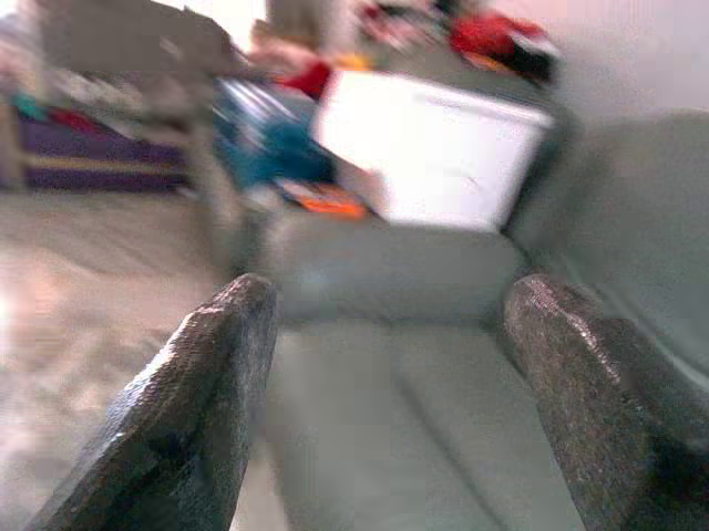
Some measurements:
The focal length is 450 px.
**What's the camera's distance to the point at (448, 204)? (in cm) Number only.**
102.5

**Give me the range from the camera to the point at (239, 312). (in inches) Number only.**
3.0

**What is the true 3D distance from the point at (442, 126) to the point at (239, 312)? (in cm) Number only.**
93.2

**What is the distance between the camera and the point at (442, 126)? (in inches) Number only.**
37.0

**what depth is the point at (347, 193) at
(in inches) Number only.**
43.9

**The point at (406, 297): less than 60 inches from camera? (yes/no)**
Yes

